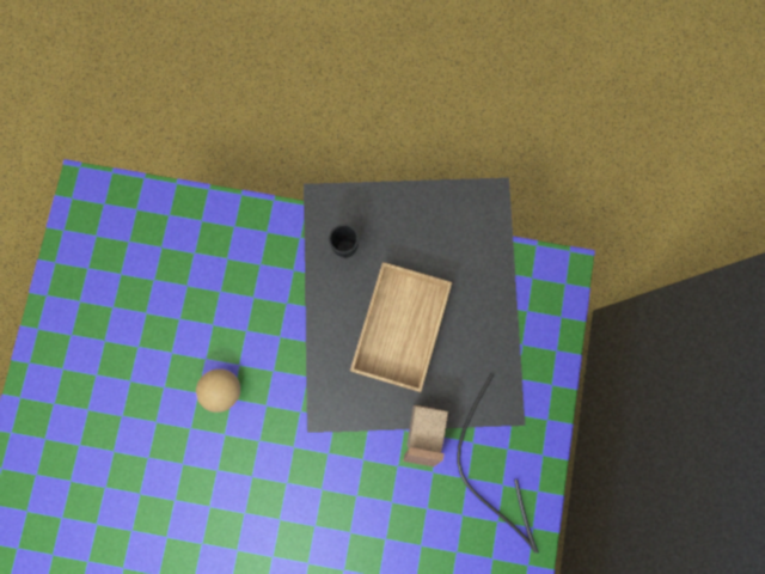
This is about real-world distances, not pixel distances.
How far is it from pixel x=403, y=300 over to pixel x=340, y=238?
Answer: 14.5 cm
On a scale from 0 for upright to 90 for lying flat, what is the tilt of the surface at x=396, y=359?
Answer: 90°
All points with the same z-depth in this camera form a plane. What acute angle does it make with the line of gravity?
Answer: 81°
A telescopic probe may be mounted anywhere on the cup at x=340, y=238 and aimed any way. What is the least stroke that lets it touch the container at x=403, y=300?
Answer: 4.6 cm
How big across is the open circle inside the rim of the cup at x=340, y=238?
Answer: 4.1 cm
